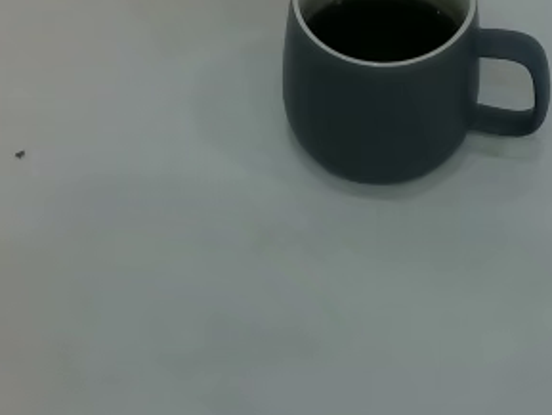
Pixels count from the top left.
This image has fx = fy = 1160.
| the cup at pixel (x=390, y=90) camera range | 51.2 centimeters. |
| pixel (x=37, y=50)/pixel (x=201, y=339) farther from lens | Pixel (x=37, y=50). |
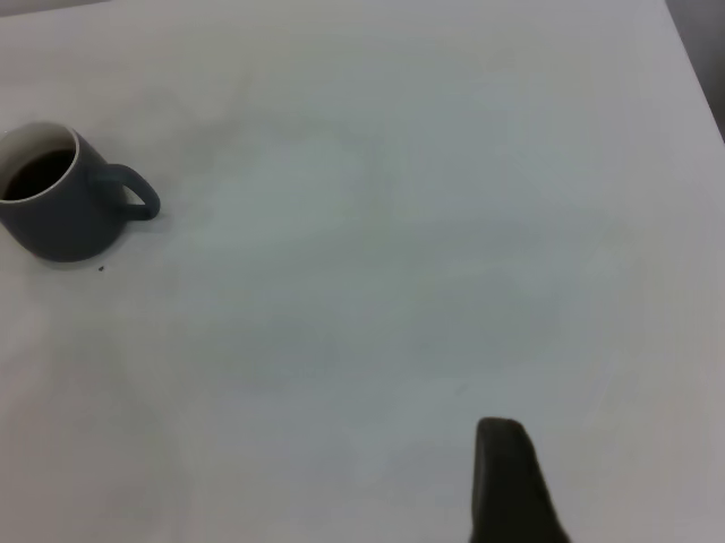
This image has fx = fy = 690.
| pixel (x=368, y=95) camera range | 63.7 centimeters. |
